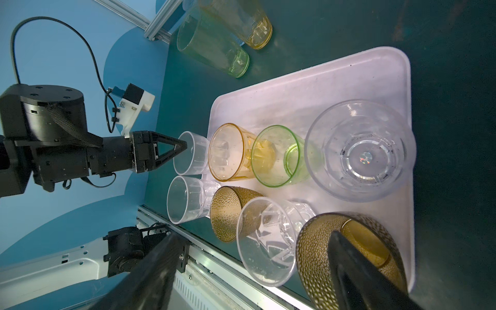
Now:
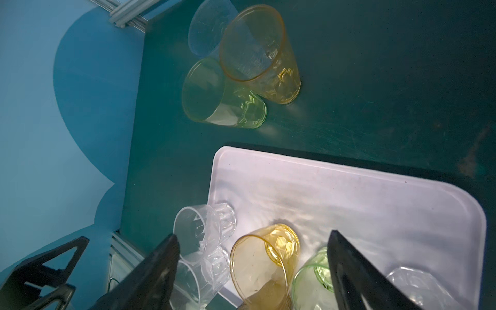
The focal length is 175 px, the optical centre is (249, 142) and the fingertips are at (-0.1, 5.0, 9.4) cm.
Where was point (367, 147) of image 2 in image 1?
[321, 52]
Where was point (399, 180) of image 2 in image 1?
[345, 65]
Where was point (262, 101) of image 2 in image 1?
[246, 53]
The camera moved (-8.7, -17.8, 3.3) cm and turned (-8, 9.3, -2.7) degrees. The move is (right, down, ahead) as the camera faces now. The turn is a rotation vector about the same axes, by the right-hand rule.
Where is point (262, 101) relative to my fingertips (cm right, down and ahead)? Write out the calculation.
In image 1: (246, 53)
Lens distortion: small
Without the rotation = (246, 53) rotated by (8, -9.3, 2.7) degrees = (221, 17)
Disparity in y = 17 - 101 = -84 px
Pixels from centre = 17 - 142 = -125 px
Depth = (focal length · move down - pixels from centre · move ahead) / disparity = (175 · (-17.8) - (-125) · 3.3) / (-84) = (-3115 - (-412.5)) / (-84) = -2702.5 / (-84) = 32.2 cm
Right of the camera ≈ 2.4 cm
Down from the camera ≈ -7.1 cm
Offset = (right, down, depth) - fingertips = (2.4, -7.1, 32.2) - (-0.1, 5.0, 9.4) = (2.5, -12.1, 22.8) cm
Would closing now pinch that exact spot? no
